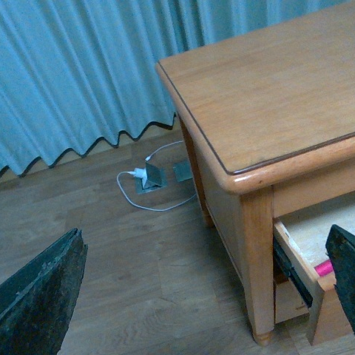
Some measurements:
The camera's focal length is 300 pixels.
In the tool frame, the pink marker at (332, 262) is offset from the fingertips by 4 centimetres right, 0 centimetres down and 1 centimetre back.
